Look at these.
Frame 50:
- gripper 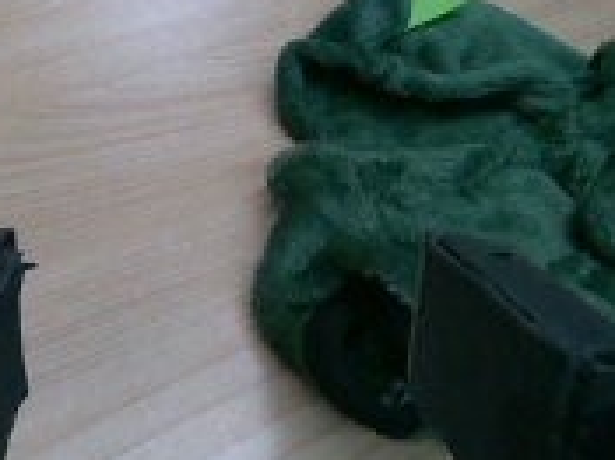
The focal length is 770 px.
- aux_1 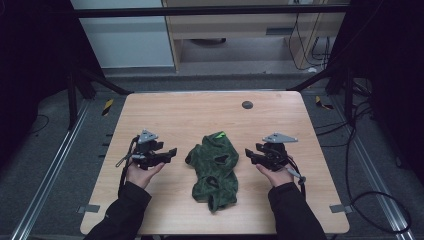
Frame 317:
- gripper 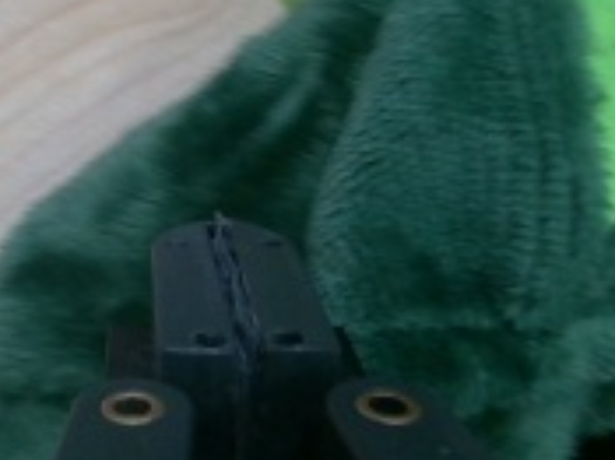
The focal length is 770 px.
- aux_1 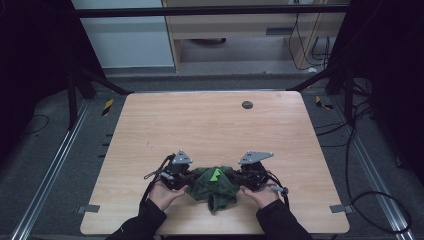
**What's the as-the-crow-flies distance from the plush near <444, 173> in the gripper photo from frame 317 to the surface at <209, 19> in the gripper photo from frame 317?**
Around 12.9 centimeters.

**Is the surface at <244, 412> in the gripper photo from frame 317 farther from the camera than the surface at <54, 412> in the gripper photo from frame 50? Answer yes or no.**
No.

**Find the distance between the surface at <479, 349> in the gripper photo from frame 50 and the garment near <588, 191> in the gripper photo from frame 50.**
Around 17.3 centimeters.

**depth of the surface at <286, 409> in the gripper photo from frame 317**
Around 7.9 centimeters.

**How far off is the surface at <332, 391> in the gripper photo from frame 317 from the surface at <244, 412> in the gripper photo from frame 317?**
Around 1.0 centimeters.

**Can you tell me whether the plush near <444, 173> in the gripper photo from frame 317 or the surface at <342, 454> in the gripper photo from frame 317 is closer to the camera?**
The surface at <342, 454> in the gripper photo from frame 317.

